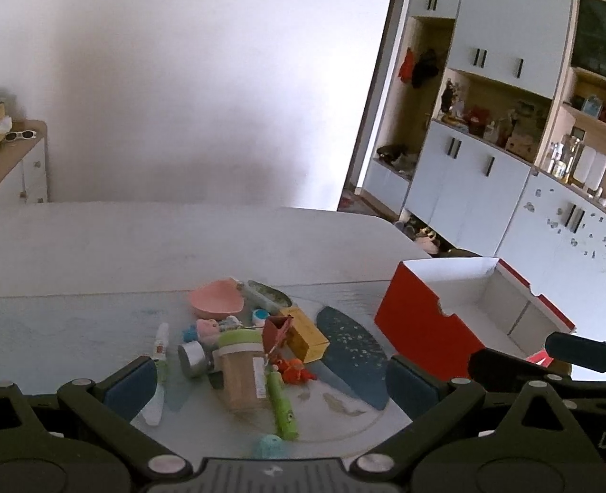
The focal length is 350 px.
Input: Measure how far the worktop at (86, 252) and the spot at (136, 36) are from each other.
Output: About 81.2 cm apart.
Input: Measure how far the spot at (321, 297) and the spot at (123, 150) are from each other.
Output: About 92.2 cm apart.
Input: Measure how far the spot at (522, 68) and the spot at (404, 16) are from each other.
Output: About 98.8 cm apart.
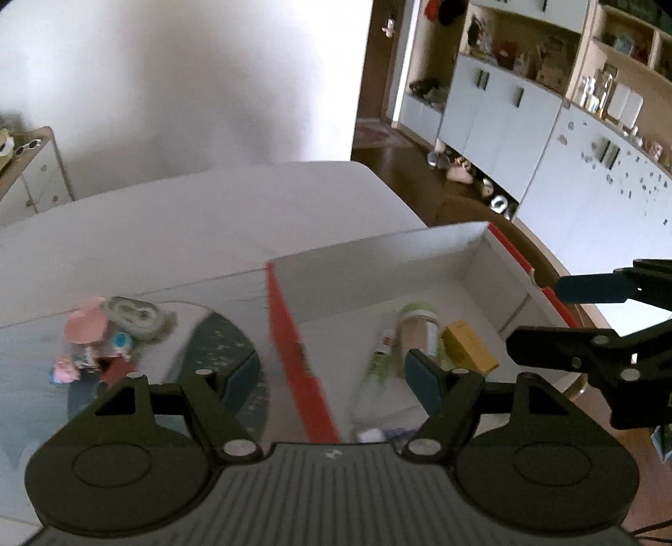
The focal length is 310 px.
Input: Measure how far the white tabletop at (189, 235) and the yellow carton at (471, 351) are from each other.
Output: About 39.9 cm apart.
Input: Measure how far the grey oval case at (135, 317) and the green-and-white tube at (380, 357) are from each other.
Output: About 27.9 cm apart.
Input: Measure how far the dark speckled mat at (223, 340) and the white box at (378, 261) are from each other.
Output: About 19.2 cm apart.
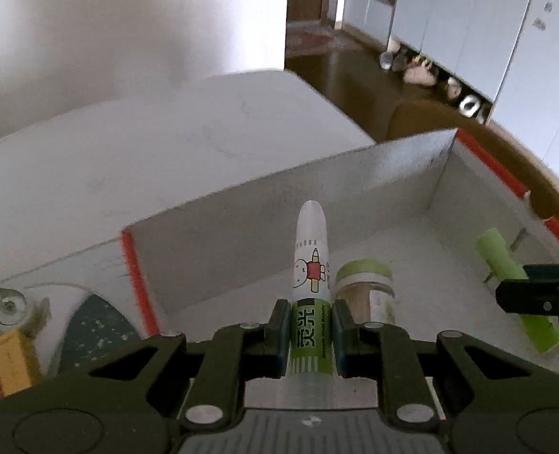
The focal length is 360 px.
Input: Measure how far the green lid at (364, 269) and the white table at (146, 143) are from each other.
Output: About 30.0 cm apart.
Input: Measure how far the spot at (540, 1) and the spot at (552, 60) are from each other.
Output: About 30.6 cm apart.
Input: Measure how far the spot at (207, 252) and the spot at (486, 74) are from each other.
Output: About 196.9 cm apart.
